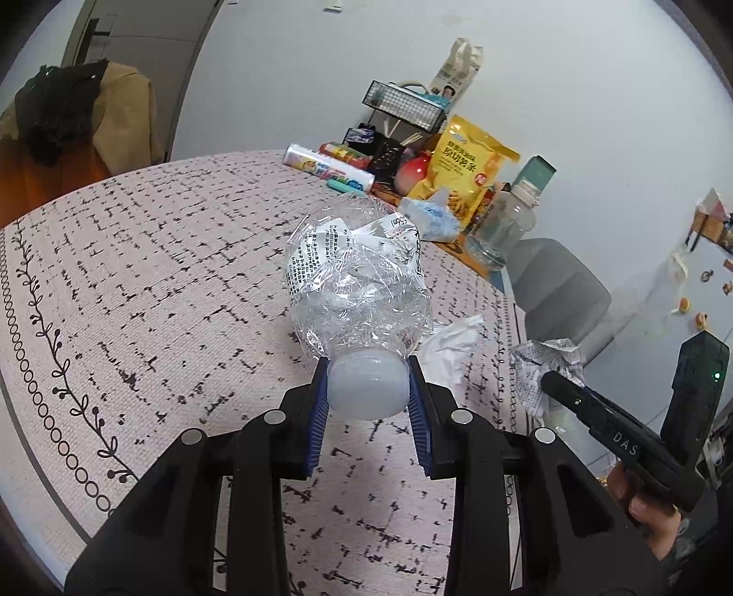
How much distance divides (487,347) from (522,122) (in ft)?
2.82

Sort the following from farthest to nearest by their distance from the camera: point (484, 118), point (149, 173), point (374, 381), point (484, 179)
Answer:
point (484, 118)
point (484, 179)
point (149, 173)
point (374, 381)

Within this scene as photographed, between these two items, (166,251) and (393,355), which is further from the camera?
(166,251)

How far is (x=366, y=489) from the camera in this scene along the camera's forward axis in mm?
162

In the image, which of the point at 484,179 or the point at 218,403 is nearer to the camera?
the point at 218,403

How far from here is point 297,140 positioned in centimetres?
106.4

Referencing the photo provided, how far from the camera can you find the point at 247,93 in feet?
3.36

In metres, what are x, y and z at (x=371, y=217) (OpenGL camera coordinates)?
(0.003, 0.037, -0.133)

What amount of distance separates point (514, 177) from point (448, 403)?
101.3 cm

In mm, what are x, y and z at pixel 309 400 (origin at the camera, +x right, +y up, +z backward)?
(-18, -33, -83)

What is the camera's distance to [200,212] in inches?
11.96

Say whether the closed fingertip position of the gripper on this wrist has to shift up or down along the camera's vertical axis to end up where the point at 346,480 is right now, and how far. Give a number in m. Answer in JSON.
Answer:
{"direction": "down", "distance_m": 0.092}

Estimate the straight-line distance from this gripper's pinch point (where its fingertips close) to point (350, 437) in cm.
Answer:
9.4

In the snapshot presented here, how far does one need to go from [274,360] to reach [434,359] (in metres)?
0.14

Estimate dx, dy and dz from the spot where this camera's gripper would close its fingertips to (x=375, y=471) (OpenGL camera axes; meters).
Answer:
(0.007, -0.095, -0.046)

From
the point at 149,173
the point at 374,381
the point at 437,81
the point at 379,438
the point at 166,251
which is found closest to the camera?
the point at 374,381

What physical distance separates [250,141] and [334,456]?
1388 millimetres

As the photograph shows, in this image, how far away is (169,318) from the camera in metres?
0.19

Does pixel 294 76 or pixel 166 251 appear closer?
pixel 166 251

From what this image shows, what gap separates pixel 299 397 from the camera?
85 mm

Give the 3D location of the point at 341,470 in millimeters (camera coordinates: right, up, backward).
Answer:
(-17, -122, -167)

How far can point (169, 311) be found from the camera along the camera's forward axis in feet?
0.63

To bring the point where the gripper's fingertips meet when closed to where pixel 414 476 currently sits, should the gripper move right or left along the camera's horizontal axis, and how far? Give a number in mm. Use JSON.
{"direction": "right", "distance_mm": 38}

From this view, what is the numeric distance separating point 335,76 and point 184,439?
1.24 metres

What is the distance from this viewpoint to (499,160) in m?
0.62

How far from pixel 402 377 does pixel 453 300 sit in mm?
350

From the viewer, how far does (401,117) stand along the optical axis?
0.77m
